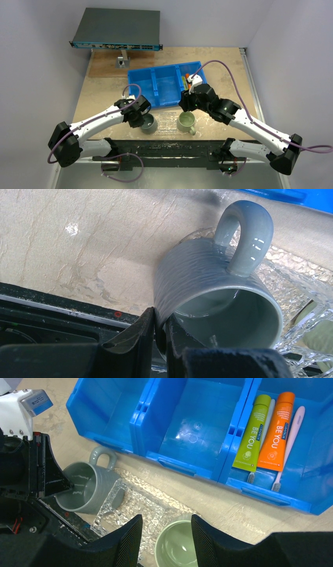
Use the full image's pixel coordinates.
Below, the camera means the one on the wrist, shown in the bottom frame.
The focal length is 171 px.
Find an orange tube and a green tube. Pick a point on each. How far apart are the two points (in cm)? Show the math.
Orange tube: pixel (279, 431), depth ≈ 31.0 cm
Green tube: pixel (251, 433), depth ≈ 31.9 cm
Offset in the image plane ≈ 4.8 cm
Depth offset = 31.9 − 31.0 = 0.9 cm
Distance = √(offset in the image plane² + depth offset²) = √(4.8² + 0.9²) = 4.9 cm
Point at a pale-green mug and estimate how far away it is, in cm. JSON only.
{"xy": [176, 546], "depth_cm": 31.2}
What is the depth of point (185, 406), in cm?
38.6
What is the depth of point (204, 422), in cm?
36.9
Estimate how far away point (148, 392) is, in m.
0.283
